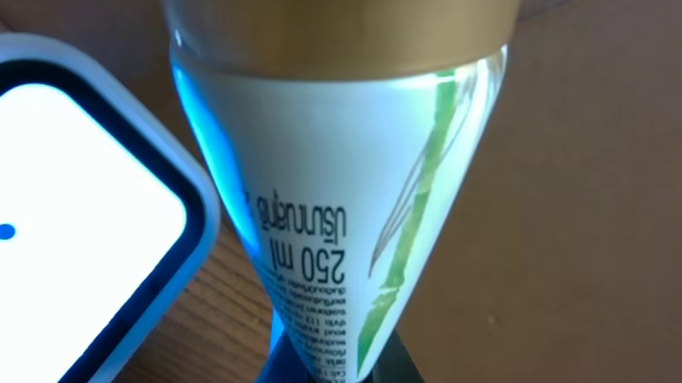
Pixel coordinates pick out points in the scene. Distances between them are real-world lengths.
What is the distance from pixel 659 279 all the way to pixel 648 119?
11.0 cm

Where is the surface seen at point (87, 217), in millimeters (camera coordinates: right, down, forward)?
(-71, 7, 115)

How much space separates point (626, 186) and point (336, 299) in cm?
17.7

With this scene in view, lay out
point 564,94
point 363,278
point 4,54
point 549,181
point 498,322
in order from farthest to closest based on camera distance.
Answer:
point 498,322 > point 549,181 > point 564,94 > point 4,54 > point 363,278

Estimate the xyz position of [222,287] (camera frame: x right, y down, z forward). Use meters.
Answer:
(-0.069, 0.055, 0.243)

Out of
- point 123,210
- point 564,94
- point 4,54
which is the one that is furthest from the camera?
point 564,94

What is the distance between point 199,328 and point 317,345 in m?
0.182

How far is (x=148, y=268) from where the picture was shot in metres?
0.127

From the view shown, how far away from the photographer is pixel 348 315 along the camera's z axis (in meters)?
0.063

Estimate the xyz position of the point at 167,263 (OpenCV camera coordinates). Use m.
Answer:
(-0.055, 0.023, 0.131)

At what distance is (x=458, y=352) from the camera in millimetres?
332

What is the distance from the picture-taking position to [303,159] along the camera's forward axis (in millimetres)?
55

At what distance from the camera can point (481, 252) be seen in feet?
0.783

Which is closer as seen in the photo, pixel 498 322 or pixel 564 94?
pixel 564 94

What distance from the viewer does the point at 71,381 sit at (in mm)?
114

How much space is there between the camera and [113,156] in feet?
0.389

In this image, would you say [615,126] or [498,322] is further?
[498,322]

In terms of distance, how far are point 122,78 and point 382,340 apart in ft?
0.627

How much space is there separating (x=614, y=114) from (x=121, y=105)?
0.177 m

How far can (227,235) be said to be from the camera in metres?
0.253

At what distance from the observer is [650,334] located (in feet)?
0.848

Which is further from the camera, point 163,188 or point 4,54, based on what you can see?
point 163,188

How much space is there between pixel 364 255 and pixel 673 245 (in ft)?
0.703
